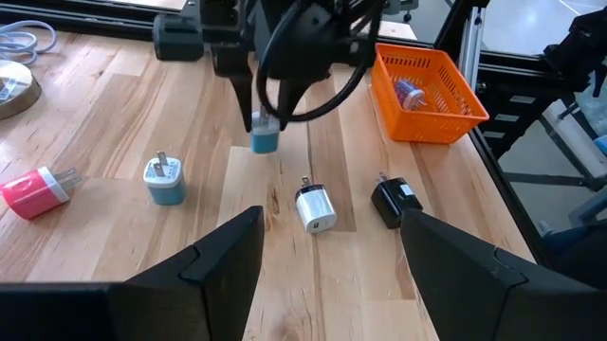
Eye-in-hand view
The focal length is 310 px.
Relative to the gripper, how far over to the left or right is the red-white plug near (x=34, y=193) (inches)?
left by 9.1 inches

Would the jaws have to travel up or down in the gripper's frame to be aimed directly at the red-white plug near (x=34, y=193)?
down

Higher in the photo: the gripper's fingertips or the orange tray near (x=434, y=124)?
the orange tray near (x=434, y=124)

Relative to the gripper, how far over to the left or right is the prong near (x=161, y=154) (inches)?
left by 5.3 inches

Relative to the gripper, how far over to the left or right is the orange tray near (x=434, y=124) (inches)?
right by 5.6 inches

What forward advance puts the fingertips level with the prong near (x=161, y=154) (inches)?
6.1 inches

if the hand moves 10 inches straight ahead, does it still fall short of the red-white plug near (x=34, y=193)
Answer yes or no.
no

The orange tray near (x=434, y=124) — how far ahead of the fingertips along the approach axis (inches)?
10.4 inches

